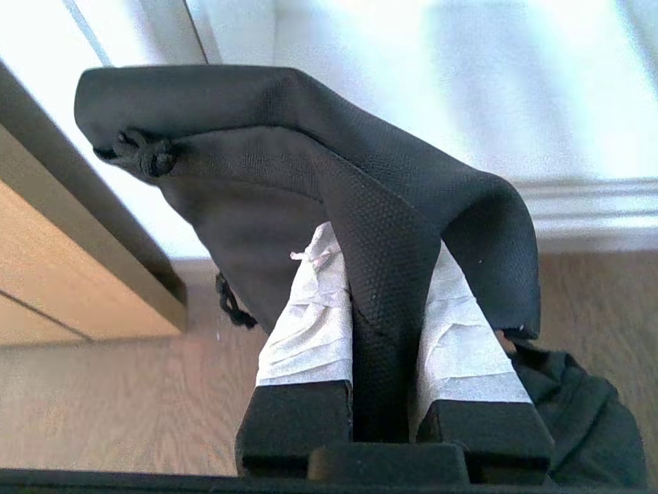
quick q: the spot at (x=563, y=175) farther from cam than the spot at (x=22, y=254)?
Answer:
yes
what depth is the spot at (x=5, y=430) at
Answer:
It's about 67.0 cm away.
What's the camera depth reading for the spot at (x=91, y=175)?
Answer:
It's about 51.0 cm away.
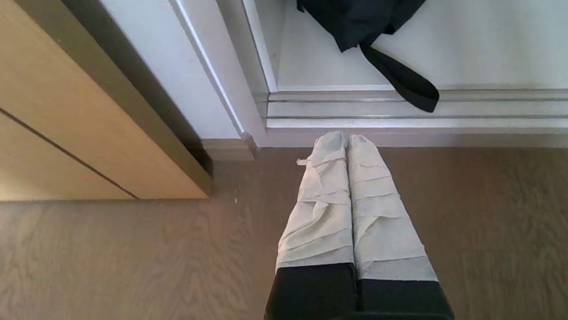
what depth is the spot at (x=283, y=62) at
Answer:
It's about 77.9 cm away.
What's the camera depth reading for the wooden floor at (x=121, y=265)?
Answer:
It's about 71.6 cm away.
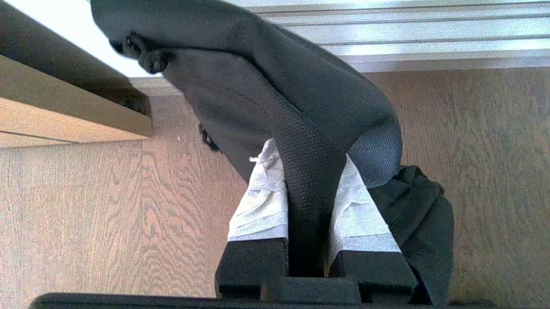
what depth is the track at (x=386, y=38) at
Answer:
It's about 51.4 cm away.
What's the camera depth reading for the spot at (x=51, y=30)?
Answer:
It's about 34.1 cm away.
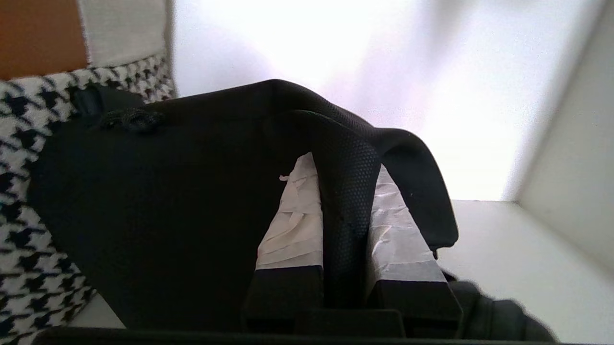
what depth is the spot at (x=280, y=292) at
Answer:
It's about 7.4 cm away.
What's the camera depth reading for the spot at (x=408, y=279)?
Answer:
It's about 7.9 cm away.
